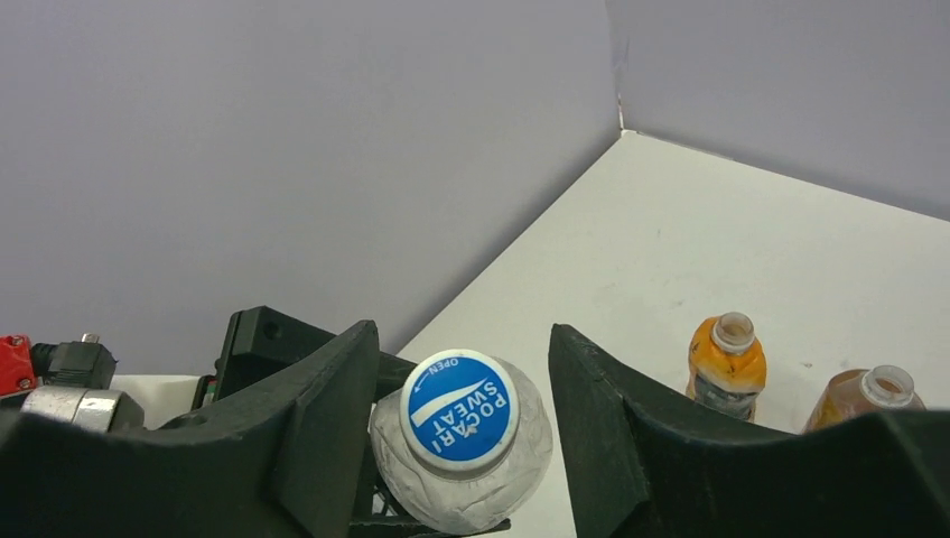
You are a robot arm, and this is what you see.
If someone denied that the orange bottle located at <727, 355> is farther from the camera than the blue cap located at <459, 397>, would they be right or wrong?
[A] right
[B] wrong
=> B
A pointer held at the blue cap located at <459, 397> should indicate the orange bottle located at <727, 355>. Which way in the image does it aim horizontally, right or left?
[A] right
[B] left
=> A
